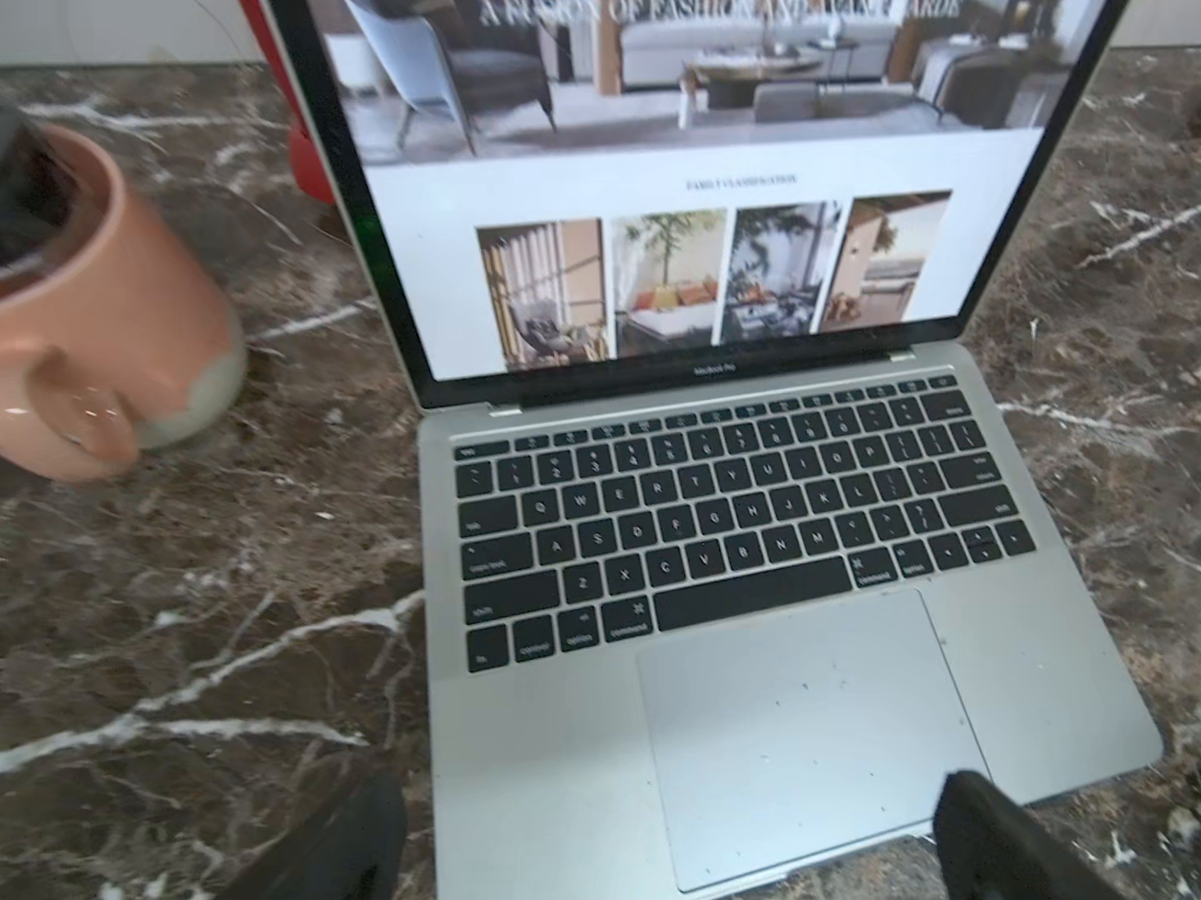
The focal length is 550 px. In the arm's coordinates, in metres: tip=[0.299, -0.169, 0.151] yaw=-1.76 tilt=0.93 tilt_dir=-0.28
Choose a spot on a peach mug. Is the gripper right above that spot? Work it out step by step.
Peach mug: pixel (94, 366)
Spot straight below the gripper: (626, 791)
Error right in the image ≈ -0.202 m
Error up in the image ≈ 0.132 m
Image right, in the arm's axes = (cos(yaw), sin(yaw)) = (cos(-1.76), sin(-1.76)) = (-0.188, -0.982)
Image up, in the arm's axes = (-sin(yaw), cos(yaw)) = (0.982, -0.188)
Move = error right * image right + error up * image up = -0.202 * (-0.188, -0.982) + 0.132 * (0.982, -0.188) = (0.168, 0.174) m
New position = tip + move = (0.299, -0.169) + (0.168, 0.174) = (0.467, 0.005) m
Distance to move = sqrt(0.168^2 + 0.174^2) = 0.242 m
Lined up (within 0.02 m)? 0.242 >= 0.02, so no
